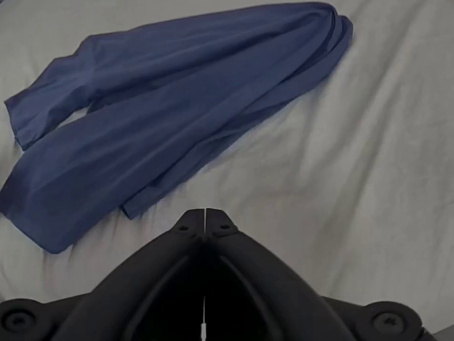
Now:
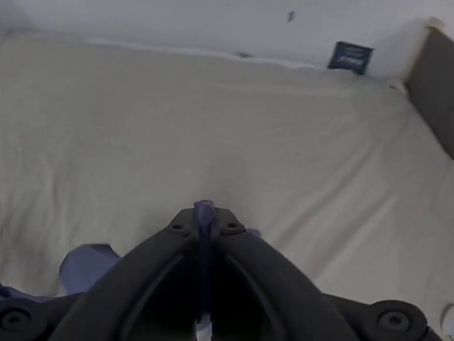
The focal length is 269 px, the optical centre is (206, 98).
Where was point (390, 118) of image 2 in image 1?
out of view
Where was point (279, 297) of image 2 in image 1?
on the gripper
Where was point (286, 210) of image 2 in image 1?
[344, 2]
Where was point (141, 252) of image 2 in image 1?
on the gripper
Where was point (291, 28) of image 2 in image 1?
out of view
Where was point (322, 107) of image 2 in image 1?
out of view
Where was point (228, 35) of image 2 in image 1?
out of view
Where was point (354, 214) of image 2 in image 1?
[413, 0]
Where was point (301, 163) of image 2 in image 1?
out of view
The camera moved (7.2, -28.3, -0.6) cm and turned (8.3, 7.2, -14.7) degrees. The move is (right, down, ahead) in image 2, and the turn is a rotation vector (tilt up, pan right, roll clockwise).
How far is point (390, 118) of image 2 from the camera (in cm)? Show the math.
Match in image 1: out of view, so can't triangulate
Depth by eye ≈ 78.2 cm
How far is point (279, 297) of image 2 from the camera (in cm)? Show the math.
Match in image 1: it moves with the camera, so can't triangulate
Depth by eye ≈ 5.4 cm
